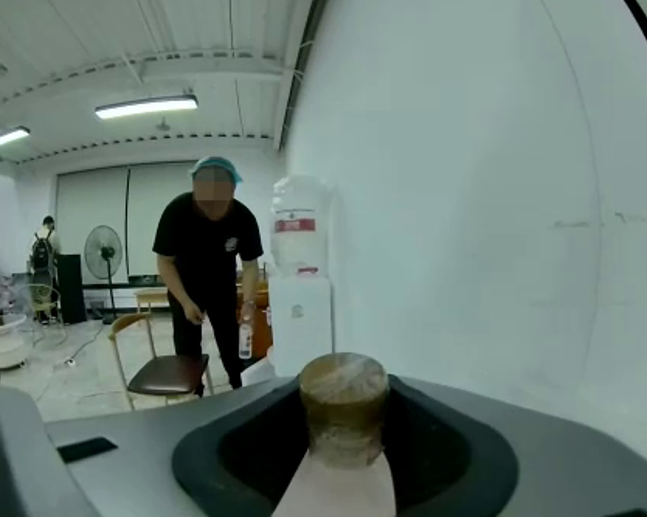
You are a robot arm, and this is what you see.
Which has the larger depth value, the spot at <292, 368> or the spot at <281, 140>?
the spot at <281, 140>

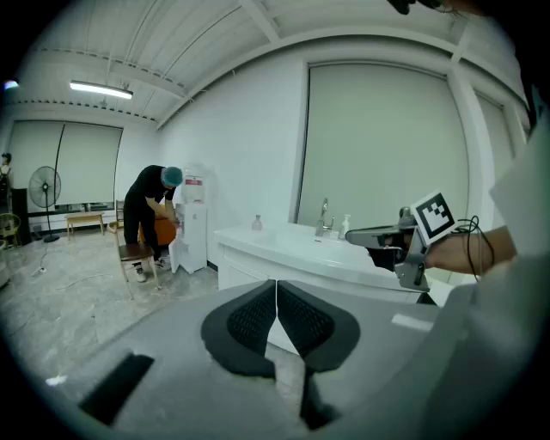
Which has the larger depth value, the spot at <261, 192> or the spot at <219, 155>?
the spot at <219, 155>

